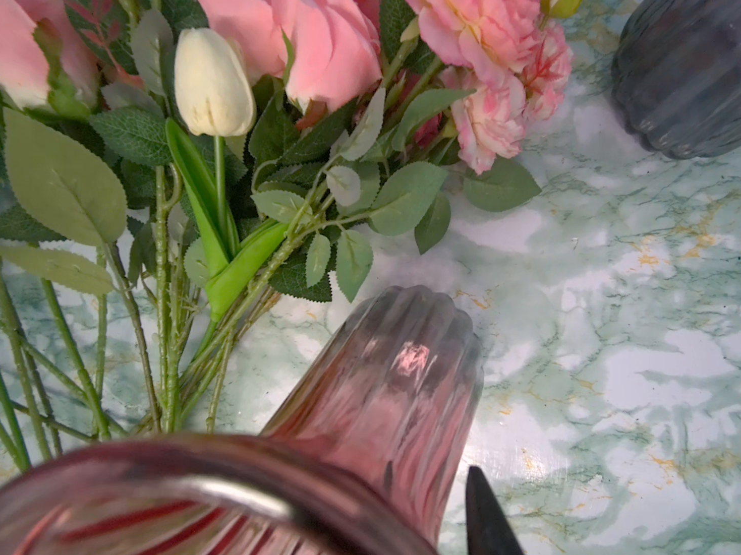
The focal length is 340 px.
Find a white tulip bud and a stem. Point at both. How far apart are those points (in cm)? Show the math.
White tulip bud: pixel (214, 93), depth ≈ 16.2 cm
Stem: pixel (113, 256), depth ≈ 21.2 cm
Gap in the image plane ≈ 11.6 cm
Depth gap = 21.2 - 16.2 = 5.0 cm
Distance = sqrt(gap in the image plane^2 + depth gap^2) = sqrt(11.6^2 + 5.0^2) = 12.6 cm
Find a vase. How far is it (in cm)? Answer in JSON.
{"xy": [721, 65], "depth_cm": 16.3}
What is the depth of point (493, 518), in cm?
7.3
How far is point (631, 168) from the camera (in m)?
0.24
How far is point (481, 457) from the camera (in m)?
0.26
